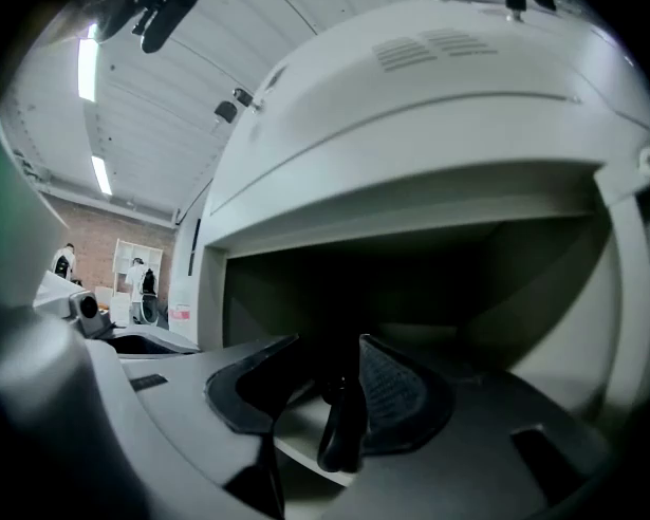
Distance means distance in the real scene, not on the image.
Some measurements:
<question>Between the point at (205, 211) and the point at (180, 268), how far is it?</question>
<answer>About 357.1 cm apart.</answer>
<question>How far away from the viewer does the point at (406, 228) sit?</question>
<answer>I'd estimate 5.9 cm.</answer>
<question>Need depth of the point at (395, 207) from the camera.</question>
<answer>The point at (395, 207) sits about 5.3 cm away.</answer>
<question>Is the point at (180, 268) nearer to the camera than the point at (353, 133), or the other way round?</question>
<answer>That would be the point at (353, 133).</answer>
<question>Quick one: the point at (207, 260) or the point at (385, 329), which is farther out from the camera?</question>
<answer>Farther: the point at (385, 329)</answer>
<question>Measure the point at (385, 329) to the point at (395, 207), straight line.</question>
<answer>My estimate is 41.5 cm.</answer>
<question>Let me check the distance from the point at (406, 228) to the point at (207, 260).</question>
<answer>Somewhere around 16.6 cm.</answer>
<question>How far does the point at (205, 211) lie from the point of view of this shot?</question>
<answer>Somewhere near 15.2 cm.</answer>
